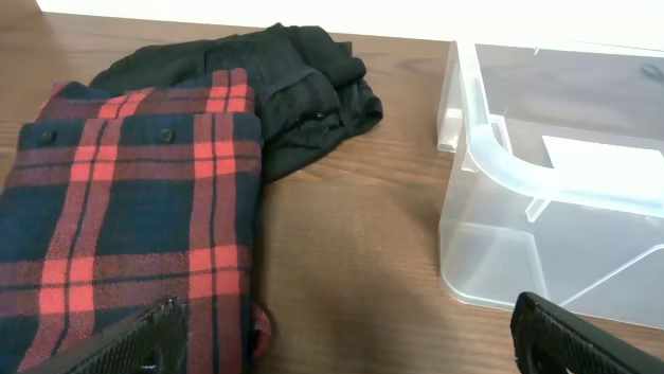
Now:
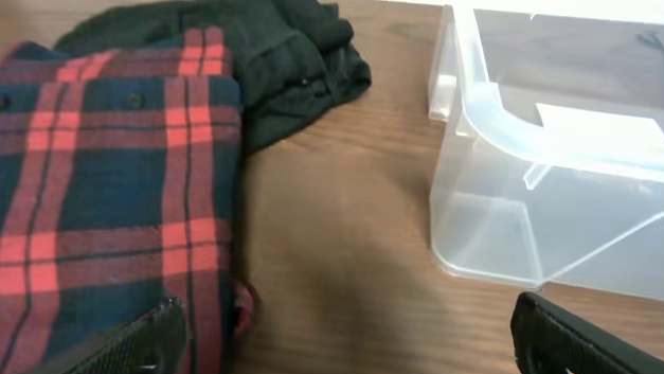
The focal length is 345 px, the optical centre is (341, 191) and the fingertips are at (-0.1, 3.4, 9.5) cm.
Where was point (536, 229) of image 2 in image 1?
[543, 258]
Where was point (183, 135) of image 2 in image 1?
[210, 167]
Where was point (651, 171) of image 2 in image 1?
[644, 206]
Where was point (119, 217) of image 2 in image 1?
[150, 243]
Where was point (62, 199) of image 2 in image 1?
[100, 226]
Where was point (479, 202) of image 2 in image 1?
[485, 232]
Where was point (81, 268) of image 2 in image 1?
[115, 290]
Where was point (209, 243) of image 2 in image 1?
[232, 268]
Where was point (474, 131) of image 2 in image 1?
[478, 168]
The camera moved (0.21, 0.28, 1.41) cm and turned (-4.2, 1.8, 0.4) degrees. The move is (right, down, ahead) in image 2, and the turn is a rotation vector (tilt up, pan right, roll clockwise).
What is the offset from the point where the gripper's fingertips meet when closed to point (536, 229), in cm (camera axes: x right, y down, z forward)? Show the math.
In image 1: (543, 258)
Lens distortion: small, but there's too little parallax to triangulate reliably
Depth: about 18.6 cm
Right of the camera = (x - centre x) * depth / focal length = (536 - 341) * 18.6 / 345 = 10.5 cm
Down from the camera = (y - centre y) * depth / focal length = (229 - 191) * 18.6 / 345 = 2.0 cm
Offset = (right, down, depth) - fingertips = (10.5, 2.0, 18.6) - (-0.1, 3.4, 9.5) = (10.6, -1.4, 9.1) cm
Would the fingertips close on that exact spot? no
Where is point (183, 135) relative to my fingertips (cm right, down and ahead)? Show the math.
In image 1: (210, 167)
Lens distortion: small
With the camera's turn undone = (210, 167) rotated by (4.2, -1.8, -0.4) degrees = (196, 142)
Disparity in x = 196 - 183 = 13 px
Pixels from centre = 196 - 341 = -145 px
Depth = (focal length * move right - pixels from centre * move ahead) / disparity = (345 * 0.21 - (-145) * 1.41) / 13 = (72.45 - (-204.45)) / 13 = 276.9 / 13 = 21.3 cm
Right of the camera = (x - centre x) * depth / focal length = (183 - 341) * 21.3 / 345 = -9.8 cm
Down from the camera = (y - centre y) * depth / focal length = (135 - 191) * 21.3 / 345 = -3.5 cm
Offset = (right, down, depth) - fingertips = (-9.8, -3.5, 21.3) - (-0.1, 3.4, 9.5) = (-9.7, -6.9, 11.8) cm
Would the fingertips close on that exact spot? no
